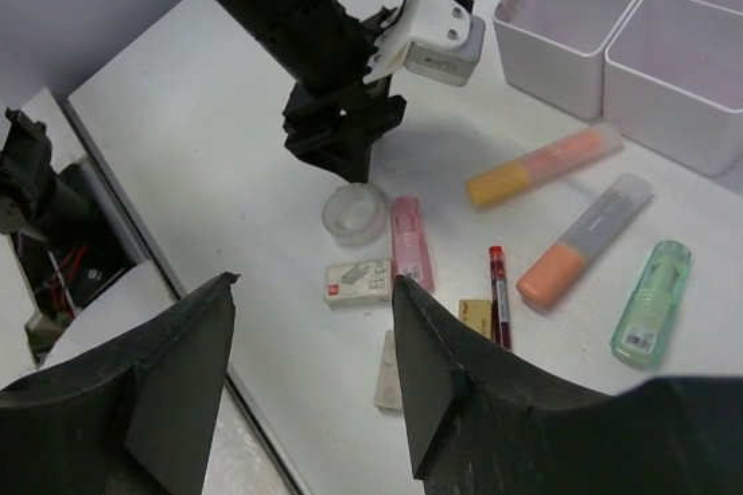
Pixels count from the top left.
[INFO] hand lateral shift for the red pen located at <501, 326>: Right 4.6 inches
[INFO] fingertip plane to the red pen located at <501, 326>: 3.6 inches
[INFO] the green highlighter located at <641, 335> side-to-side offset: Right 7.5 inches
